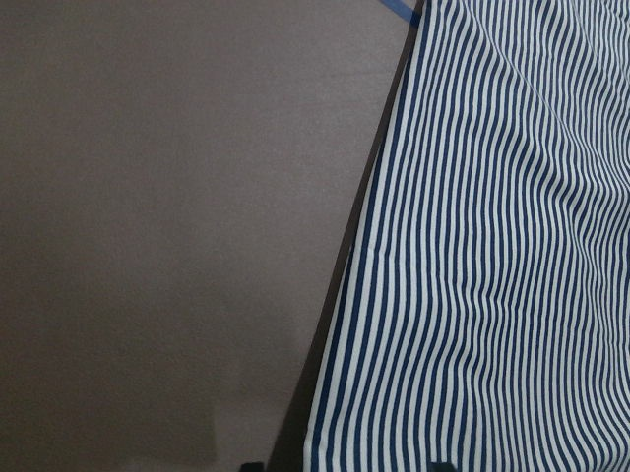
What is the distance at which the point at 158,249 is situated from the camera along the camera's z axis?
172mm

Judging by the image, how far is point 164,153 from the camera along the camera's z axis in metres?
0.179

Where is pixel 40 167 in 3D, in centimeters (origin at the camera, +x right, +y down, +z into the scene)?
(-9.6, -2.5, 15.9)

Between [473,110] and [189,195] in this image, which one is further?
[473,110]

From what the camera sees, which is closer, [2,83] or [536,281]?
[2,83]

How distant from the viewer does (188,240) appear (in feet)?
0.583

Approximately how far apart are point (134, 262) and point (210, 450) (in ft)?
0.246

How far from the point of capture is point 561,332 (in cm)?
26.7

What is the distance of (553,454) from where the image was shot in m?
0.242

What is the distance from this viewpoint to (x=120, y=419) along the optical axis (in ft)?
0.515

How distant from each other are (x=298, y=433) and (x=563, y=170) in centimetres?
22.6

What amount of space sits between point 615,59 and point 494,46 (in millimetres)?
143

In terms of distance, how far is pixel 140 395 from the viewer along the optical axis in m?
0.161

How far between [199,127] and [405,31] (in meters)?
0.134

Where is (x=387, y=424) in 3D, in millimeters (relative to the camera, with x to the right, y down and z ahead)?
(31, 81, 200)

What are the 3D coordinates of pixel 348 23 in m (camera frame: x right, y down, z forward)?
(0.017, -0.110, 0.234)

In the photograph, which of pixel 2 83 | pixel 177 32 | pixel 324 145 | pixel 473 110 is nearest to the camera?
pixel 2 83

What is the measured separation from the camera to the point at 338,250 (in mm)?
208

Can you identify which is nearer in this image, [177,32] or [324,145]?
[177,32]

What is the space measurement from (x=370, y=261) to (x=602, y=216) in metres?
0.185

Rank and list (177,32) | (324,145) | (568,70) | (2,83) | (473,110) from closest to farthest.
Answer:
(2,83), (177,32), (324,145), (473,110), (568,70)

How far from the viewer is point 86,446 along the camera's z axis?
151 millimetres

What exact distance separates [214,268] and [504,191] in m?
0.176
